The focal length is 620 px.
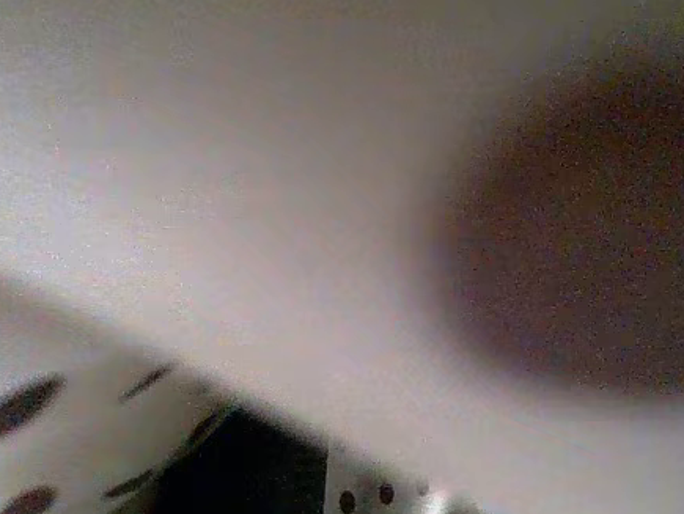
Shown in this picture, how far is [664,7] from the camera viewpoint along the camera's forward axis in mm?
71

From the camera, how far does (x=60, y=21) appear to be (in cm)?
7.0

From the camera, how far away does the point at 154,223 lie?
0.079 m

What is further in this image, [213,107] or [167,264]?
[167,264]

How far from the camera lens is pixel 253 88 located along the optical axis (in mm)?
61

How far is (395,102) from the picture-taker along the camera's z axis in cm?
6.4

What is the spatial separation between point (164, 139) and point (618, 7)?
0.173 ft

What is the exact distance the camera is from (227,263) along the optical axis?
0.285 feet

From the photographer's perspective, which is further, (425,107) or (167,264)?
(167,264)

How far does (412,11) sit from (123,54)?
30mm

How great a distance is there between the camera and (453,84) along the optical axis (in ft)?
0.214

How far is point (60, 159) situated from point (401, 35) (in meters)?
0.040

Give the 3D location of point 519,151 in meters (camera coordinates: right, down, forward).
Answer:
(0.019, -0.011, 0.064)

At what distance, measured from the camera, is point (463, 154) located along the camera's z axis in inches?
2.56

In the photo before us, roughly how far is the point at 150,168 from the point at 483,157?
0.036m

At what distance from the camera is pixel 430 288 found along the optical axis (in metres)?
0.082

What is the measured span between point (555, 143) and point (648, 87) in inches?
0.63

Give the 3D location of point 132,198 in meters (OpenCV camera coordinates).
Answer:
(-0.024, -0.007, 0.074)

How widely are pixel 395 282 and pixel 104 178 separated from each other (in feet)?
0.123

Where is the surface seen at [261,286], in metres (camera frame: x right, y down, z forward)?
(-0.012, 0.004, 0.092)
